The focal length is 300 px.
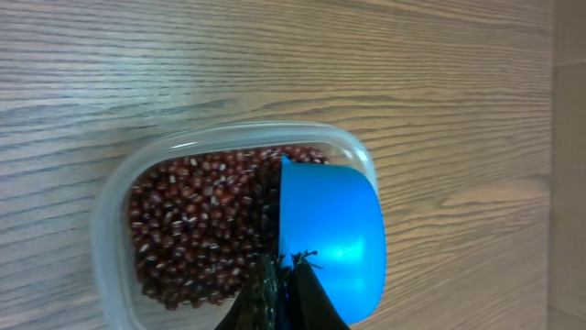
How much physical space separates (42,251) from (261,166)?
0.139m

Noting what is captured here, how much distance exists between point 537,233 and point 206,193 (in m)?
0.516

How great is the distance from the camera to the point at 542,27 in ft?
1.372

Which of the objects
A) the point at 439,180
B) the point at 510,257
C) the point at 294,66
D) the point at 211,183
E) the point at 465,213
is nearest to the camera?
the point at 211,183

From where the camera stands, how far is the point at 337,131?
0.602ft

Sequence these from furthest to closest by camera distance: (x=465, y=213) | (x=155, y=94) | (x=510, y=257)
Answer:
(x=510, y=257)
(x=465, y=213)
(x=155, y=94)

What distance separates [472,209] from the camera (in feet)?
1.211

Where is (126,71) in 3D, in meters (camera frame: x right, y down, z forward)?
(-0.104, -0.059, 0.189)

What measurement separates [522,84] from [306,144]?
384mm

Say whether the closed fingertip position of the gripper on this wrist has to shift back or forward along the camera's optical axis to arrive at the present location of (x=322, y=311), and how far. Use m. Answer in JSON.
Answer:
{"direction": "back", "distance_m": 0.035}

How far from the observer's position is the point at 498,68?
14.81 inches

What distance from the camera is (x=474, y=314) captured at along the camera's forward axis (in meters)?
0.387

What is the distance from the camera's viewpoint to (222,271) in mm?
174

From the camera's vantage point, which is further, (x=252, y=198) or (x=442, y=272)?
(x=442, y=272)

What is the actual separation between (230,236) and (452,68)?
31.1cm

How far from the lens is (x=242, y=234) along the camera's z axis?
17.7 cm

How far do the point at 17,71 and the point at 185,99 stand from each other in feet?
0.294

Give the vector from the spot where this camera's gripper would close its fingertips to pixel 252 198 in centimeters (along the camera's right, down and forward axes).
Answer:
(-2.3, -1.3, 8.8)

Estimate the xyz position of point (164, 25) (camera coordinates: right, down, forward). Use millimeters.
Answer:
(-84, -92, 197)

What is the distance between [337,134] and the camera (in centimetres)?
18.4

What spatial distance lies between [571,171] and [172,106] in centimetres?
55.2

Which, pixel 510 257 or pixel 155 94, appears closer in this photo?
pixel 155 94

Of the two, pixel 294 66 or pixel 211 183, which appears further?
pixel 294 66

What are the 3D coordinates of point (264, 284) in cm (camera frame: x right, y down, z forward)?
(-0.6, 2.9, 7.1)

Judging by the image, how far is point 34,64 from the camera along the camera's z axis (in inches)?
6.59

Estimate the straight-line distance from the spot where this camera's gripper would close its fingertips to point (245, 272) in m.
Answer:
0.094

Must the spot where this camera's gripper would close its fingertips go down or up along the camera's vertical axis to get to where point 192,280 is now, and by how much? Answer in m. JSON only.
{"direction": "down", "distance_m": 0.032}
